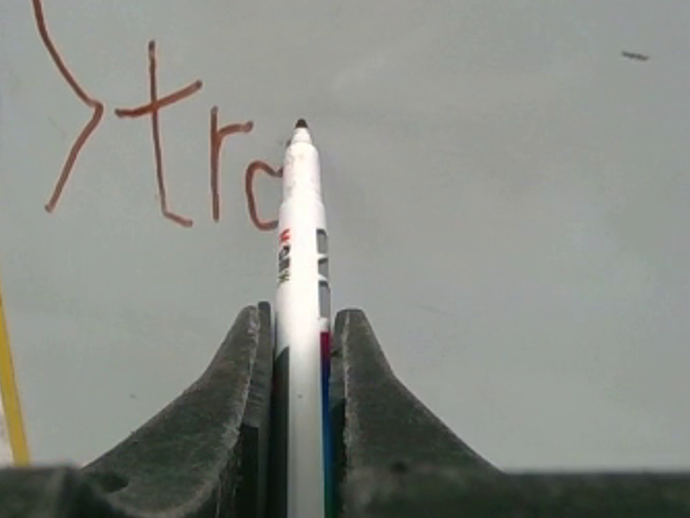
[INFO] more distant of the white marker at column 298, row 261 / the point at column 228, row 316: point at column 228, row 316
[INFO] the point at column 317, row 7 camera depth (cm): 19.1
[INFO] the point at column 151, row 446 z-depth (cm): 8.7
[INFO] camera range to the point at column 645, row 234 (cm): 20.9
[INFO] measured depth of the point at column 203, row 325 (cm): 25.4
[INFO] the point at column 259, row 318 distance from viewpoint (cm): 14.1
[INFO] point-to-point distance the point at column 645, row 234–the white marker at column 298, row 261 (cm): 10.5
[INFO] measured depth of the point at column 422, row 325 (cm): 23.9
